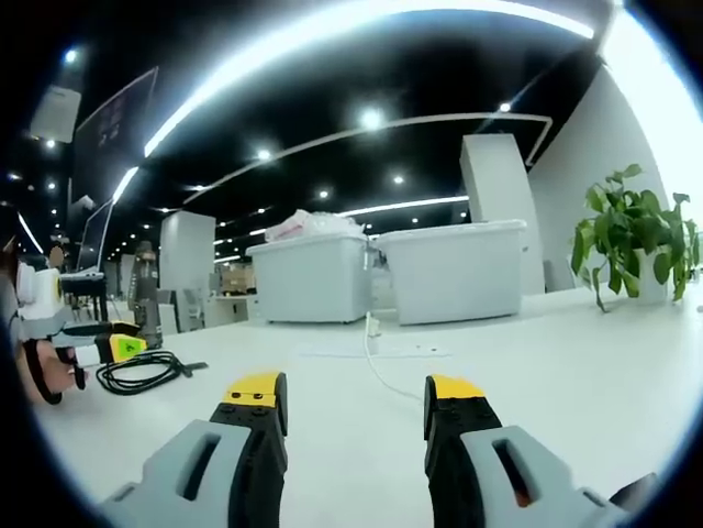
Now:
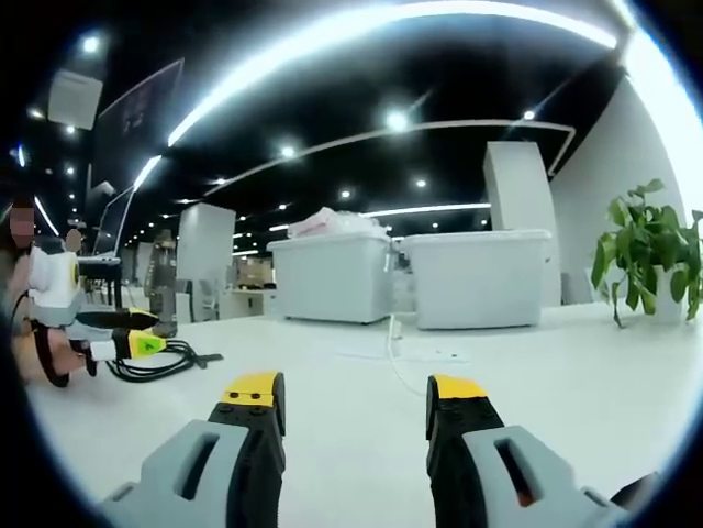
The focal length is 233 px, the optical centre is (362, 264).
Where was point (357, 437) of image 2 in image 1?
[338, 434]
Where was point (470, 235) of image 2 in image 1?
[445, 230]
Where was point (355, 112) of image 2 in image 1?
[330, 112]
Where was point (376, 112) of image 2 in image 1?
[351, 111]
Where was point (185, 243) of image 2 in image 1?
[166, 253]
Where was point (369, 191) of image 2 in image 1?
[346, 191]
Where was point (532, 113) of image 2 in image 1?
[508, 106]
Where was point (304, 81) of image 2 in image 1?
[279, 84]
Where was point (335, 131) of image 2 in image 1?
[311, 132]
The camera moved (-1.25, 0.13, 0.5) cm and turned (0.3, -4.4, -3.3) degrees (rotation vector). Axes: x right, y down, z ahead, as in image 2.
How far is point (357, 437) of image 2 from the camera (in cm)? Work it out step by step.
In image 1: (338, 434)
Lens distortion: too large to triangulate
Depth by eye: about 15.3 cm
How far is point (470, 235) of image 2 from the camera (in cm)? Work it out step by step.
In image 1: (445, 230)
Lens distortion: too large to triangulate
Depth by eye: about 51.2 cm
